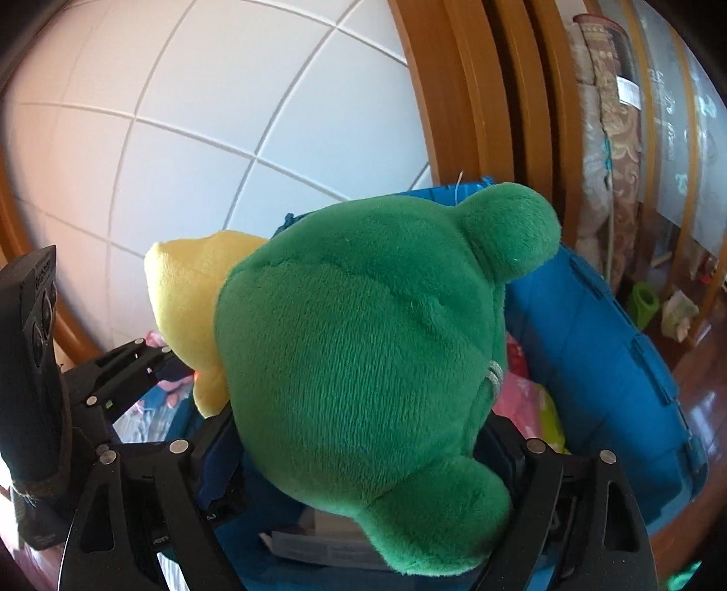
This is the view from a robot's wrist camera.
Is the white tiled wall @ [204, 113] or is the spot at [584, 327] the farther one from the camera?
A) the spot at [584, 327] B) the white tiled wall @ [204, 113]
B
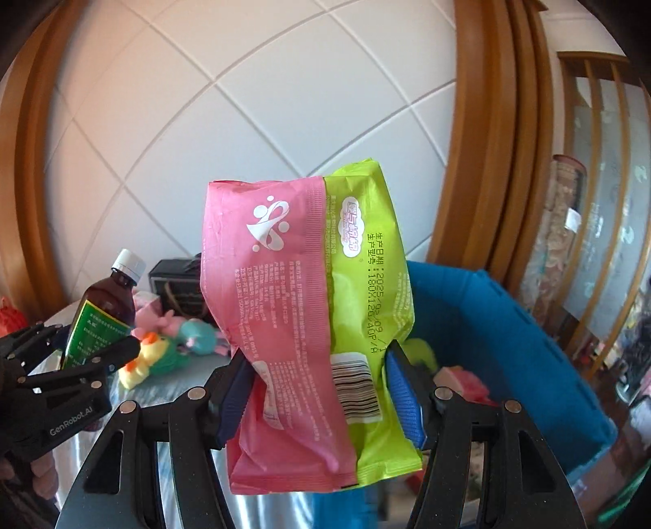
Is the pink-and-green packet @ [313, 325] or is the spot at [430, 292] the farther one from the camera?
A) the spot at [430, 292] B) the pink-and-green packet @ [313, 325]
A
